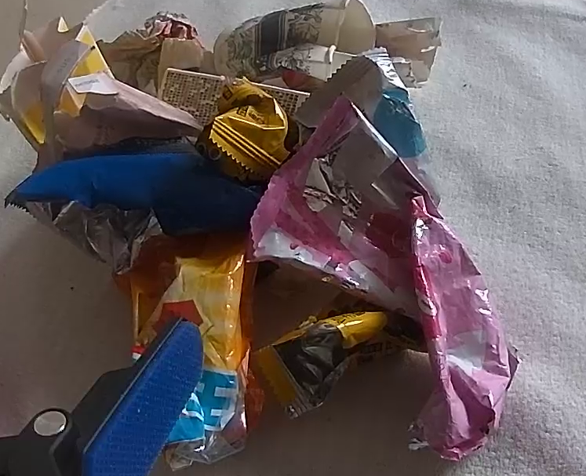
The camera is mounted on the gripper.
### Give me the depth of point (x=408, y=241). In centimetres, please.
19.5 cm

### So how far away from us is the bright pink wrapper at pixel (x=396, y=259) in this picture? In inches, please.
7.7 in

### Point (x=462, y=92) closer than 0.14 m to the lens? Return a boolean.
false

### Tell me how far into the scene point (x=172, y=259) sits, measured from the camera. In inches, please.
7.9 in

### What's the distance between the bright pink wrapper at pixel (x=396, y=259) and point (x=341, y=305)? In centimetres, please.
3.0 cm

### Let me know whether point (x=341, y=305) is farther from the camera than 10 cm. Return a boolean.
true

